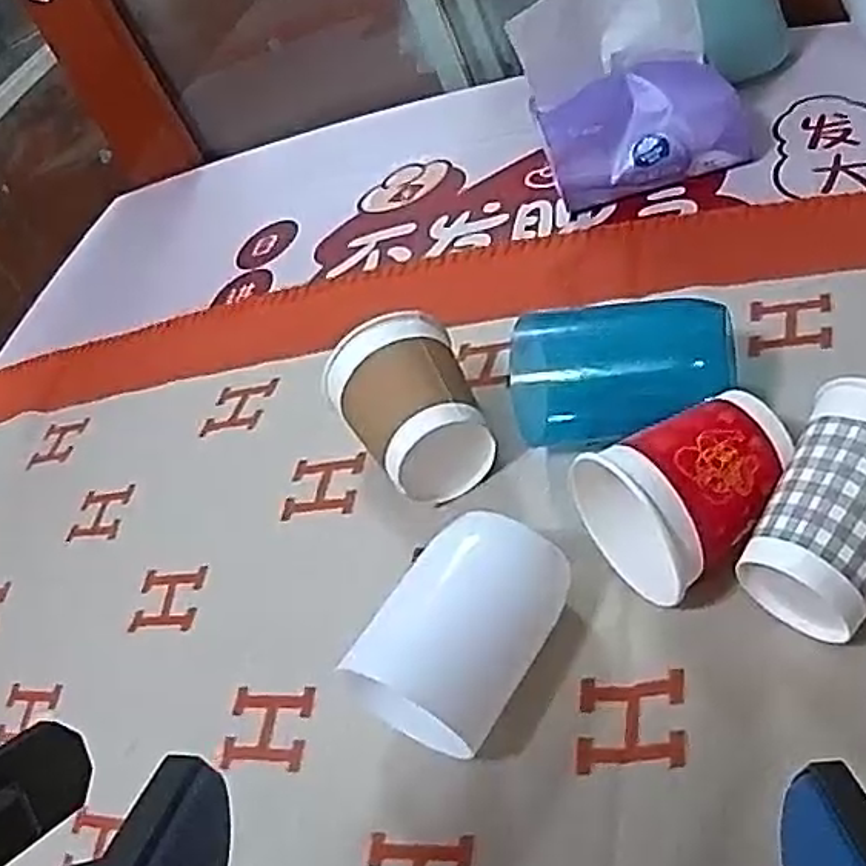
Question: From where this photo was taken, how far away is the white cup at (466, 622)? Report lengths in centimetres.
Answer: 38.9

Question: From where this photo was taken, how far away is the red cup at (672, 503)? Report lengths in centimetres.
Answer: 38.0

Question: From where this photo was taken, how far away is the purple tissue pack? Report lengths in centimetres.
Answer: 59.7

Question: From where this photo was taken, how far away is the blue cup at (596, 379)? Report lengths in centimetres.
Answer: 45.7

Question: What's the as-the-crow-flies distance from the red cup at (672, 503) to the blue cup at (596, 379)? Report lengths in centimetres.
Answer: 10.3

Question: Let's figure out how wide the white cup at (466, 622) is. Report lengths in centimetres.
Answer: 6.7

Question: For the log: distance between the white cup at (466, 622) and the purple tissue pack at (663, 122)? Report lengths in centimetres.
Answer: 40.3

